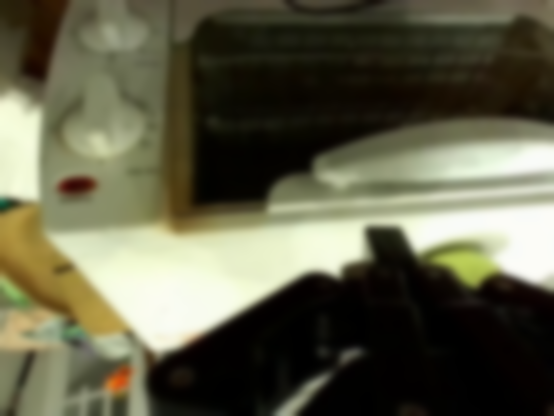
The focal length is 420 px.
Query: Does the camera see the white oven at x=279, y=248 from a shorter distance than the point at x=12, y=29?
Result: Yes.
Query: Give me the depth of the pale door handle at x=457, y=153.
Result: Roughly 8.1 inches.
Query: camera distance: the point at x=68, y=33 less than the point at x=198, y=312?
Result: Yes.
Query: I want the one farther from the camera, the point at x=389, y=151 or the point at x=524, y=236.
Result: The point at x=524, y=236.
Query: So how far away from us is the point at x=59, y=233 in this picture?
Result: Roughly 7.7 inches.
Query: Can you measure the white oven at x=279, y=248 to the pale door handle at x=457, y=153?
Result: Roughly 4.1 inches.
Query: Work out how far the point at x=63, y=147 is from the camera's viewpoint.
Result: Roughly 8.5 inches.
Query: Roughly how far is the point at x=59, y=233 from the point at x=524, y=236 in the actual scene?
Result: Roughly 10.3 inches.
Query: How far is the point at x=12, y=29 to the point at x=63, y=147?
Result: Roughly 4.7 inches.
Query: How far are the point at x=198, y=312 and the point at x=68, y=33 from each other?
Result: Roughly 7.6 inches.
